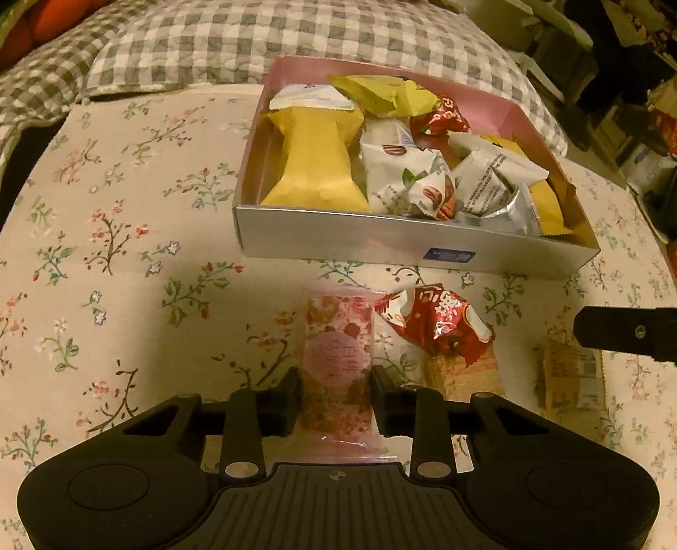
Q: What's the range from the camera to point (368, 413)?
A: 13.5 cm
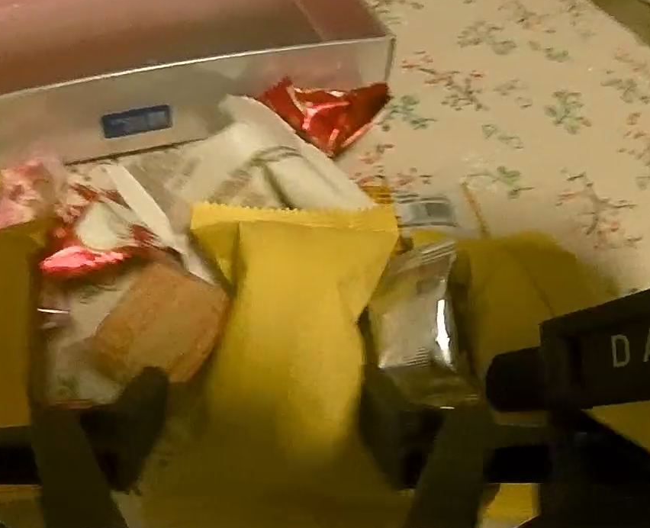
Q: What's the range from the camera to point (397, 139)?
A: 28.3 cm
